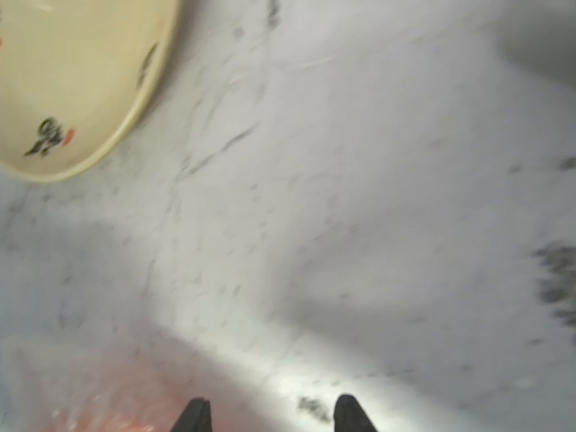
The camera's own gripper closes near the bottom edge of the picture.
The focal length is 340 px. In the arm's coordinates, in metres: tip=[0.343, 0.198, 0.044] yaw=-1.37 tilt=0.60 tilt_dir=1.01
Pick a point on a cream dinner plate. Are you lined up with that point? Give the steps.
Cream dinner plate: at (56, 8)
Spot straight below the gripper: (305, 373)
Error right in the image: about -0.119 m
Error up in the image: about 0.139 m
Image right, in the arm's axes = (cos(yaw), sin(yaw)) = (cos(-1.37), sin(-1.37)) = (0.199, -0.980)
Image up, in the arm's axes = (-sin(yaw), cos(yaw)) = (0.980, 0.199)
Move = error right * image right + error up * image up = -0.119 * (0.199, -0.980) + 0.139 * (0.980, 0.199) = (0.113, 0.144) m
Goal = tip + move = (0.343, 0.198) + (0.113, 0.144) = (0.456, 0.342) m
Distance to move = sqrt(0.113^2 + 0.144^2) = 0.183 m
Lined up (within 0.02 m)? 0.183 >= 0.02, so no
